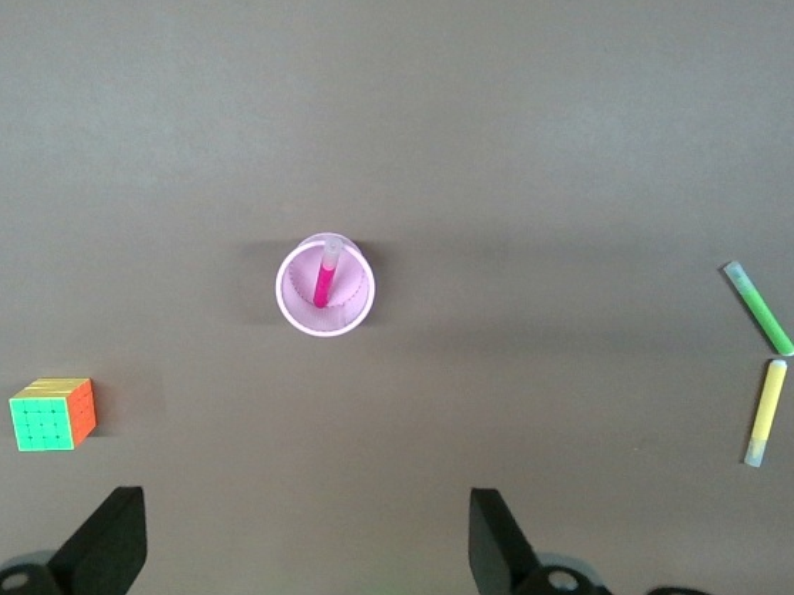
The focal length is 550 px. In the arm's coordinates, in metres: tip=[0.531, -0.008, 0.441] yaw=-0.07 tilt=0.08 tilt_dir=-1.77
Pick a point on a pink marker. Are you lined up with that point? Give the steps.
Pink marker: at (323, 281)
Spot straight below the gripper: (338, 301)
Error right in the picture ≈ -0.012 m
Error up in the picture ≈ 0.027 m
Picture right, in the arm's axes = (cos(yaw), sin(yaw)) = (cos(-0.07), sin(-0.07)) = (0.998, -0.070)
Picture up, in the arm's axes = (-sin(yaw), cos(yaw)) = (0.070, 0.998)
Move = error right × picture right + error up × picture up = -0.012 × (0.998, -0.070) + 0.027 × (0.070, 0.998) = (-0.010, 0.028) m
New position = tip + move = (0.531, -0.008) + (-0.010, 0.028) = (0.521, 0.020) m
Distance to move = √((-0.010)² + 0.028²) = 0.030 m
Lined up (within 0.02 m)? 0.030 ≥ 0.02, so no
